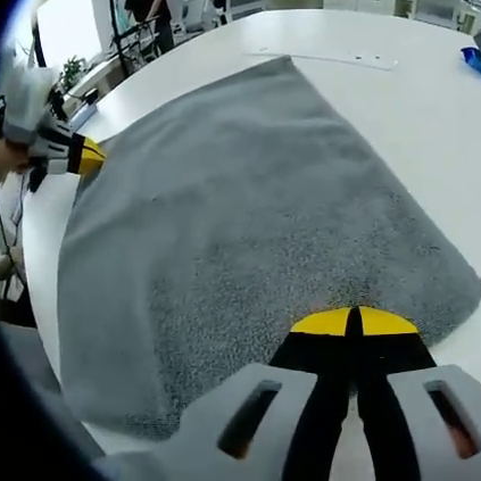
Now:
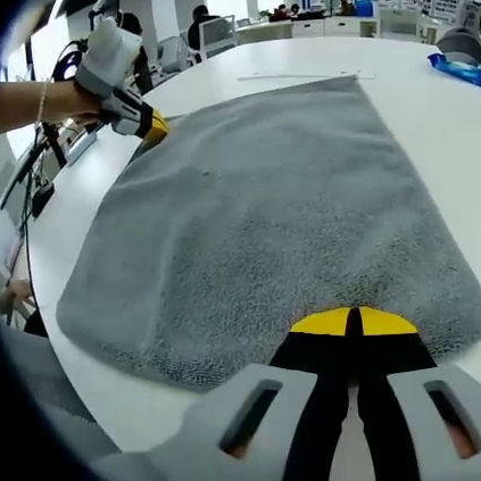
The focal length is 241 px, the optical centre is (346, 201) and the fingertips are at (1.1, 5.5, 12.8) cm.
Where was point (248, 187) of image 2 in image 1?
[202, 204]
